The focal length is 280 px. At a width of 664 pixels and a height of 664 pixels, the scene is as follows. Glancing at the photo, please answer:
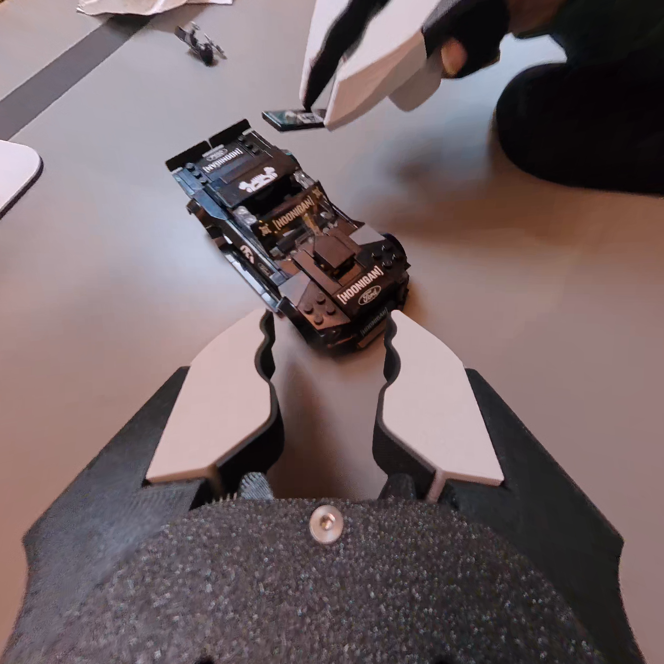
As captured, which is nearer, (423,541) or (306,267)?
(423,541)

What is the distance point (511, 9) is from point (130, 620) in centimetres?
26.9

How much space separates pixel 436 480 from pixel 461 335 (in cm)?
11.9

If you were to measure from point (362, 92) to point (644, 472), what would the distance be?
0.761 feet

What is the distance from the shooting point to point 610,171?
0.637 ft

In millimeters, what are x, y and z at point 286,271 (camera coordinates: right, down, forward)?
(-25, -32, 150)

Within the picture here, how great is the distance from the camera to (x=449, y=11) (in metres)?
0.115

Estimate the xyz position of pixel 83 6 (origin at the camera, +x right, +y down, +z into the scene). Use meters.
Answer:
(-0.272, -0.356, 0.304)

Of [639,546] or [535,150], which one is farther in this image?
[535,150]

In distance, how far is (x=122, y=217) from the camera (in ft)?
0.657

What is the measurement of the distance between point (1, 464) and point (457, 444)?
0.212 meters

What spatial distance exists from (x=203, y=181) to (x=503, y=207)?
0.204m

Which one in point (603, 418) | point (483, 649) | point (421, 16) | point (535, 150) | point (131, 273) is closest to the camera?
point (483, 649)

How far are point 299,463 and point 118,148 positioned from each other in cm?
28.2

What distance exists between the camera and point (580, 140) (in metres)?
0.195

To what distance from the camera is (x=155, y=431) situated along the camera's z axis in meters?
0.069

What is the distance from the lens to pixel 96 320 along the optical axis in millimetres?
170

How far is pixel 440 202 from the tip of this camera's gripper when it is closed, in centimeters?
13.1

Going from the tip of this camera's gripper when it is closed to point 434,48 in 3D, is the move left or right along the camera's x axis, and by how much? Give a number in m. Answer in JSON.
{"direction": "right", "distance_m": 0.048}

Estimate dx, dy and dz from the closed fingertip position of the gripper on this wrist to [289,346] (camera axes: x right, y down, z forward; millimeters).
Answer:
(-23, 18, 19)

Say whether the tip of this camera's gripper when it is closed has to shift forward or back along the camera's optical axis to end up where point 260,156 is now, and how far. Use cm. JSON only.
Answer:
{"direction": "forward", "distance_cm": 2.6}

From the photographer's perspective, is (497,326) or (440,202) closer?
(497,326)

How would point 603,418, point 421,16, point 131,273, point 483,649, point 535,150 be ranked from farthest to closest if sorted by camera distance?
point 535,150, point 131,273, point 603,418, point 421,16, point 483,649

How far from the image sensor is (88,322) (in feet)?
0.555

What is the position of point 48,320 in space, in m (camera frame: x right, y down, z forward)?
(-0.173, -0.007, 0.170)

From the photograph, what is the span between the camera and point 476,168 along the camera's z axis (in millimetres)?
214

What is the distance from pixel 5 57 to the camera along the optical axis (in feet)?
0.921
